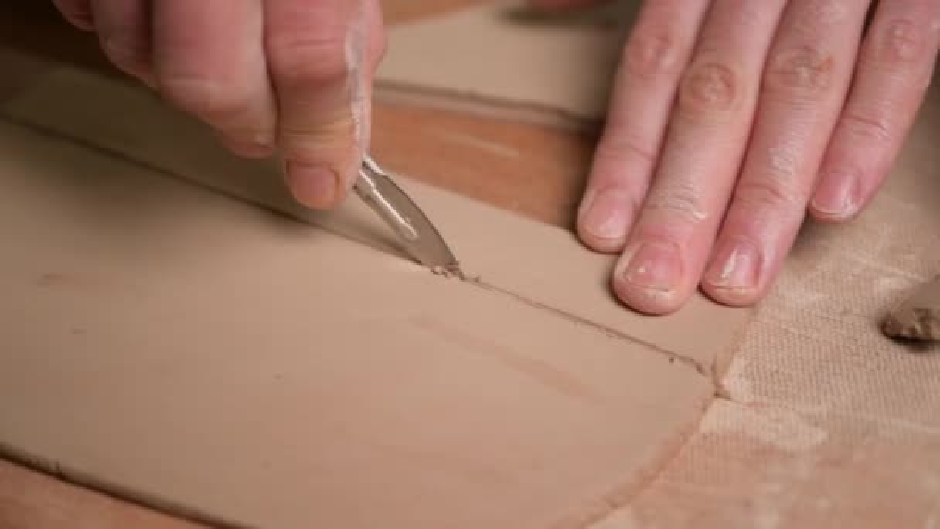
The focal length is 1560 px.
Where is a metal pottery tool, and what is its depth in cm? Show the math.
Location: (404, 218)
Edges: (361, 169), (458, 274)
Size in the image = √((458 - 361)² + (274 - 169)²) = 143 px
True size ≈ 2.7 cm
Distance = focal length × true size / size in the image = 1560 × 2.7 / 143 = 29.5 cm
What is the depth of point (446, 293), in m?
0.293
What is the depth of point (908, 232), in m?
0.314
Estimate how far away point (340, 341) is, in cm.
28.3
